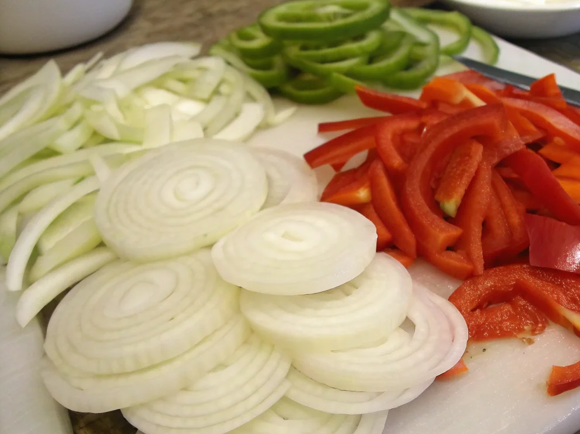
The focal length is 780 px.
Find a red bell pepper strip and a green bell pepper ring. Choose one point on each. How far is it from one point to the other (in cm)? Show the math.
Red bell pepper strip: pixel (433, 157), depth: about 36.2 cm
Green bell pepper ring: pixel (325, 17), depth: about 48.1 cm
Offset in the image plane: about 11.8 cm
Depth offset = 48.1 - 36.2 = 11.9 cm
Straight-line distance = sqrt(offset in the image plane^2 + depth offset^2) = sqrt(11.8^2 + 11.9^2) = 16.8 cm
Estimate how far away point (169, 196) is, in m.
0.344
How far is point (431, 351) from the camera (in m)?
0.293
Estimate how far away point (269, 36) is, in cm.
46.5
